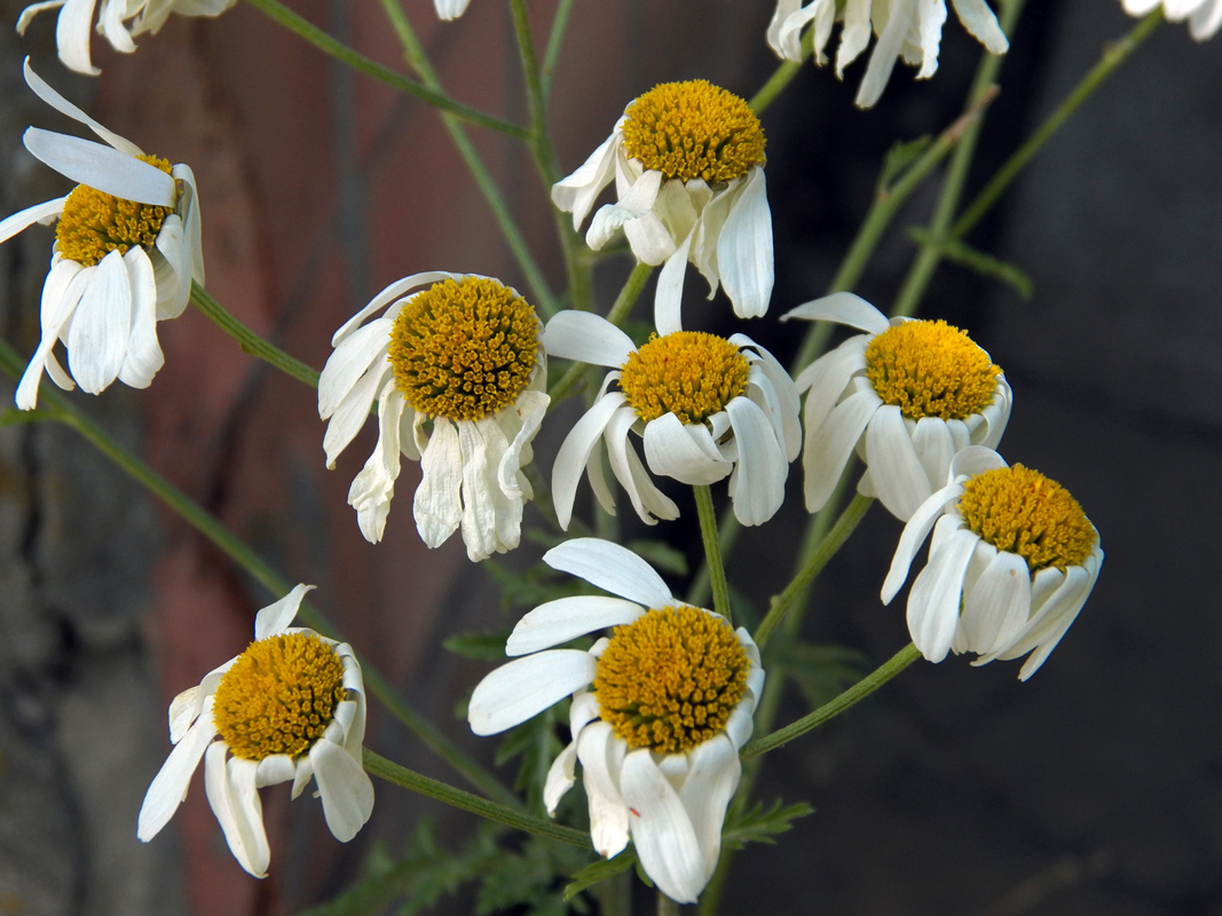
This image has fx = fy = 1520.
1. From the camera, how far is the daisy flower at (636,711) (centimetres)? Roughly is fine.
9 cm
2. the camera and the yellow disc floret at (463,348) less than 20 cm apart? Write 1 for yes and 0 for no.
1
3. So how far away from us is the drooping white petal at (661,829) in this picture (centimetres)? Roughly is fine.
9 cm
4. So how far away from us is the surface at (87,314) in this picture (centimetres)? Roughly is fine.
10 cm
5. Estimate the camera's range to the surface at (1015,527). (in centimetres) Roughly is fine.
10 cm
6. how far is the drooping white petal at (661,829) from the yellow disc floret at (463,348) in real life
(in centimetres) Roughly is fine.
3 cm
7. So how far away from us is the surface at (917,1) in this picture (centimetres)? Roughly is fine.
11 cm
8. Is it more than 20 cm from the camera to the surface at (720,267)? Write 1 for yes and 0 for no.
0
